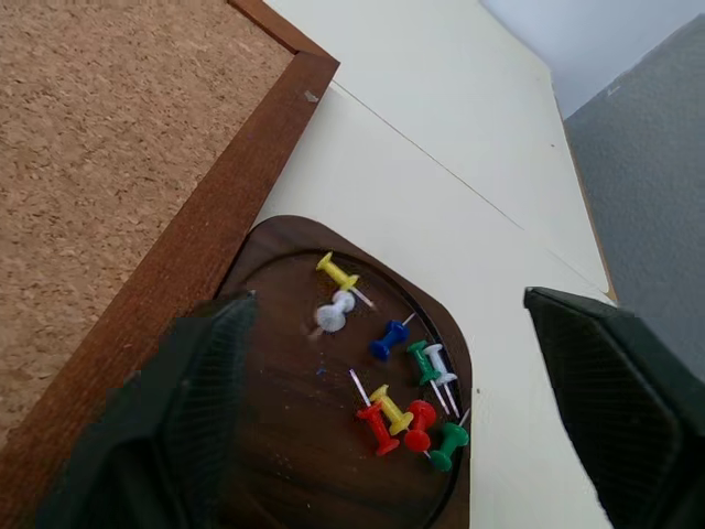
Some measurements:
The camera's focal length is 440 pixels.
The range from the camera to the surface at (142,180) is 0.12m.
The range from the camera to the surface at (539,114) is 0.44m.
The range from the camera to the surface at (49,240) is 0.09m.
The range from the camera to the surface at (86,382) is 0.08m.
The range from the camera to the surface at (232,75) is 0.16m.
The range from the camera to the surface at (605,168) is 0.54m.
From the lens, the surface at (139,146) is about 0.12m away.
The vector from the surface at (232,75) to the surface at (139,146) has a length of 0.06m.
